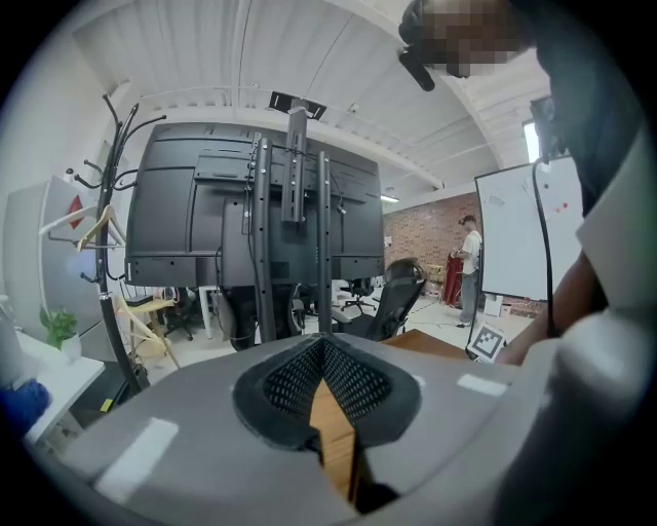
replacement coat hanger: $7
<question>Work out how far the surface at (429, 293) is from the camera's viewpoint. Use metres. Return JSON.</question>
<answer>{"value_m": 3.69}</answer>
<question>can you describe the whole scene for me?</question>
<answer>it's a fisheye view of a bright workspace with a white ceiling and a brick wall at the back. the rear of a big screen on a stand fills the middle, with a coat rack to its left and office chairs behind it. someone leans in close on the right, and another person stands further back near a whiteboard.</answer>
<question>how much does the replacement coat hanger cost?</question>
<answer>7 dollars</answer>
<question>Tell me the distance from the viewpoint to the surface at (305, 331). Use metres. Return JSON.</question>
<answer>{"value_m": 2.18}</answer>
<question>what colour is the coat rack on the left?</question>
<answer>it's black.</answer>
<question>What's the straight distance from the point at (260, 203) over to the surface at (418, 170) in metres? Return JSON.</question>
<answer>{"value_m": 3.60}</answer>
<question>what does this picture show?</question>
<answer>a wide fisheye shot of an office or lab space, with dark gripper jaws up front, the back of a large screen, and two people on the right side.</answer>
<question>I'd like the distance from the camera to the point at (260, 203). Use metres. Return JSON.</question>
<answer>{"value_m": 0.41}</answer>
